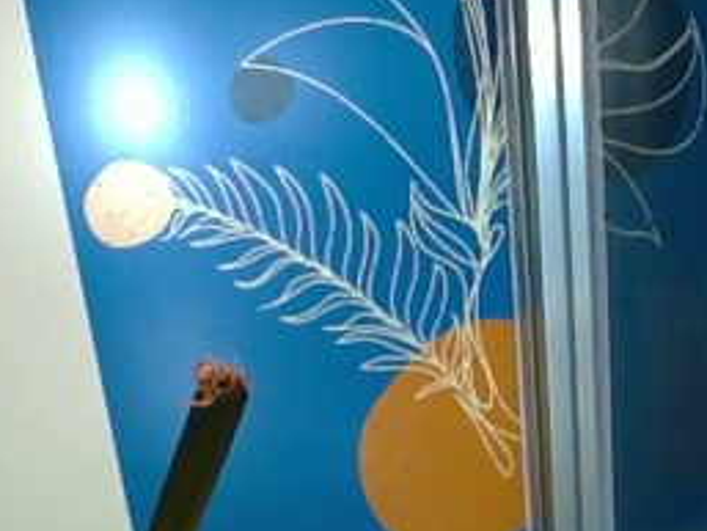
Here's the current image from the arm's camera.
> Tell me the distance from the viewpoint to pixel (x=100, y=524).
about 64.2 cm
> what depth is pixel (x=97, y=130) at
about 56.7 cm
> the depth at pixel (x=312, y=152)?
about 61.1 cm
